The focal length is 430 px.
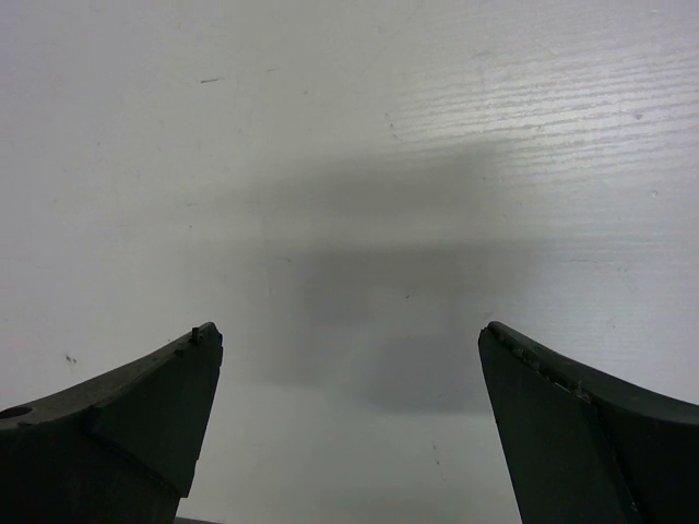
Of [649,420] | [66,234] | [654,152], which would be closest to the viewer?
[649,420]

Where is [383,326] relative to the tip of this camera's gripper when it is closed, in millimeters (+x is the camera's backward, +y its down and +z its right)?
(-67, 9, 17)

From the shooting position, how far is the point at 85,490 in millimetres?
73

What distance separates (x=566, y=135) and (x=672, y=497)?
0.150 m

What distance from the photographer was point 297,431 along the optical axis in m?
0.243

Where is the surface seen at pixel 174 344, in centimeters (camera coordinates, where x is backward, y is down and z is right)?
(-12.0, 2.3, -5.0)

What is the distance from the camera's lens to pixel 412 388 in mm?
219

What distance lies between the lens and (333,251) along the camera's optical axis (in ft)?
0.699

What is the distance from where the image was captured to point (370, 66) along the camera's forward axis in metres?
0.189

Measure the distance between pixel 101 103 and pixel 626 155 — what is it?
25.5cm

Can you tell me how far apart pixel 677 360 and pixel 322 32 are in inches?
8.41

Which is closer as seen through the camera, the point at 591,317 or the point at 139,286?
the point at 591,317

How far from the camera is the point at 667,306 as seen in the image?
18.0 cm

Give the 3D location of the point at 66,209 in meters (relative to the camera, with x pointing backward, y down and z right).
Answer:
(-0.248, -0.031, -0.168)

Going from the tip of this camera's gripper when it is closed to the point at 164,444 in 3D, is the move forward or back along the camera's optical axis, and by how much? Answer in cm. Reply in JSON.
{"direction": "back", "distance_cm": 4.6}

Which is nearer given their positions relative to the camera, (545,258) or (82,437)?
(82,437)

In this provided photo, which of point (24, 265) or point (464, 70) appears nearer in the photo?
point (464, 70)

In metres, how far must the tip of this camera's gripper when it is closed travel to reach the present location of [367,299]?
0.066

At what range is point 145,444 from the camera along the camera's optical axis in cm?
9.4

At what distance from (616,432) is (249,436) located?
22.3 cm

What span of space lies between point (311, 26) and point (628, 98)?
0.136 m

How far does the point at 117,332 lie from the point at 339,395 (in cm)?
14.3

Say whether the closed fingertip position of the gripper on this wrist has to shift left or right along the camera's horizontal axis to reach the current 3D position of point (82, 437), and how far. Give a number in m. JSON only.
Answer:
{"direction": "left", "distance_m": 0.044}

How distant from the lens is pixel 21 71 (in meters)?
0.235

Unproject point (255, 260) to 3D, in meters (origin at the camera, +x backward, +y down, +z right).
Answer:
(-0.225, -0.001, -0.051)

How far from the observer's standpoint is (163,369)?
103 millimetres

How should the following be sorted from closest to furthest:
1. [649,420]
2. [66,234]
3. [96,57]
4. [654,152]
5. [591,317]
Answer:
[649,420] < [654,152] < [591,317] < [96,57] < [66,234]
